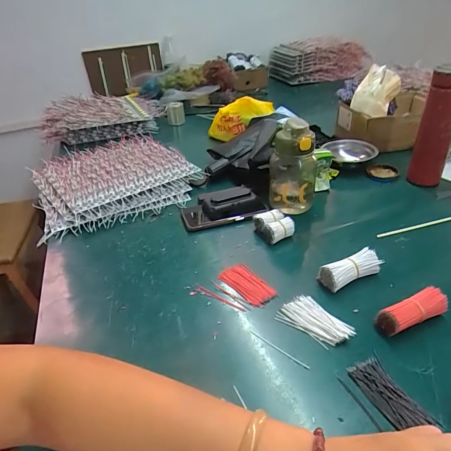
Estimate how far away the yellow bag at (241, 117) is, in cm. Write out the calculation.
Endpoints: (209, 137), (268, 101)
True size ≈ 18.8 cm
Size in pixels = √((268 - 209)² + (137 - 101)²) = 69 px
Focal length ≈ 330 px
Depth = focal length · true size / size in pixels = 330 · 18.8 / 69 = 89.9 cm
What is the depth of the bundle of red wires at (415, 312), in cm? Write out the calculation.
Endpoints: (375, 327), (446, 295)
True size ≈ 9.9 cm
Size in pixels = √((446 - 375)² + (327 - 295)²) = 78 px
Depth = focal length · true size / size in pixels = 330 · 9.9 / 78 = 41.9 cm
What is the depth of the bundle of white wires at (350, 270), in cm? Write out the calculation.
Endpoints: (320, 283), (377, 256)
True size ≈ 9.3 cm
Size in pixels = √((377 - 320)² + (283 - 256)²) = 63 px
Depth = focal length · true size / size in pixels = 330 · 9.3 / 63 = 48.7 cm
